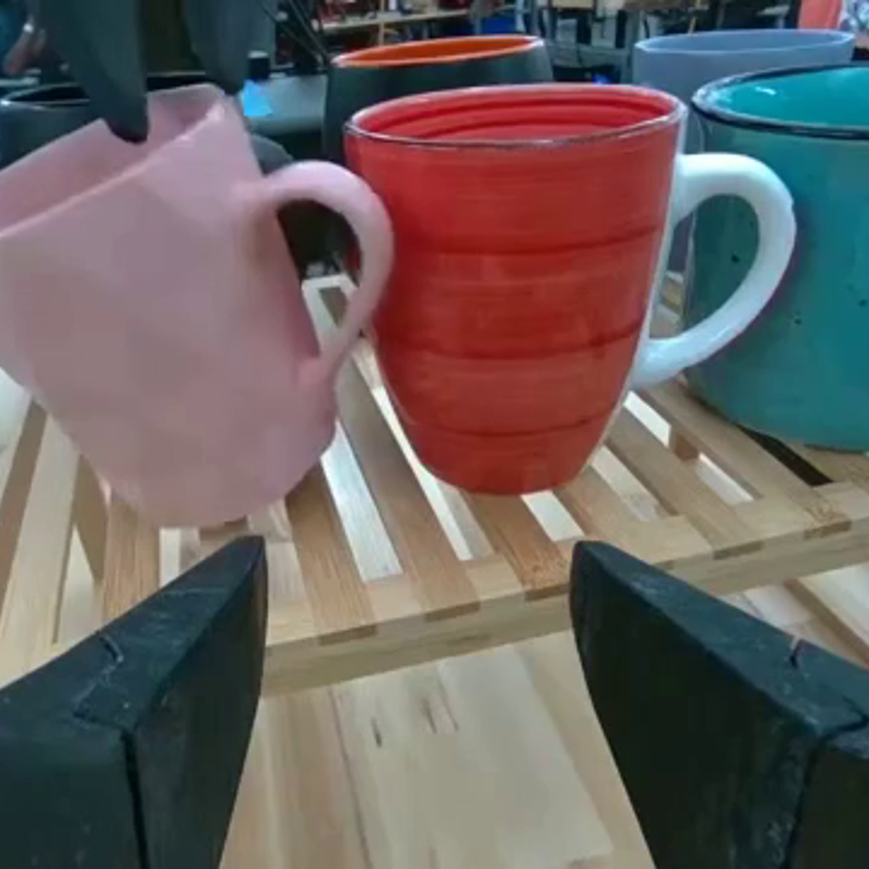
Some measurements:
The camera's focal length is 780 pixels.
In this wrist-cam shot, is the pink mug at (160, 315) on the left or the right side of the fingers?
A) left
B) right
A
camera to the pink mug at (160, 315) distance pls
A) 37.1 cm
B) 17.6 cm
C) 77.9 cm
B
